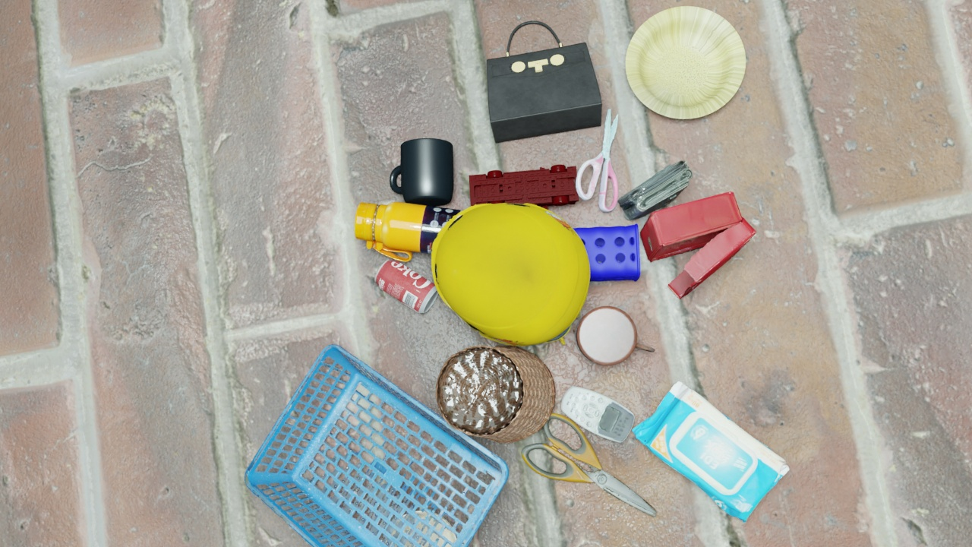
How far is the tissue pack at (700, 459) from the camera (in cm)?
104.5
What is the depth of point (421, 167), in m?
1.093
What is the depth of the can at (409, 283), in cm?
112.8
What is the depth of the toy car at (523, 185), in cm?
111.7
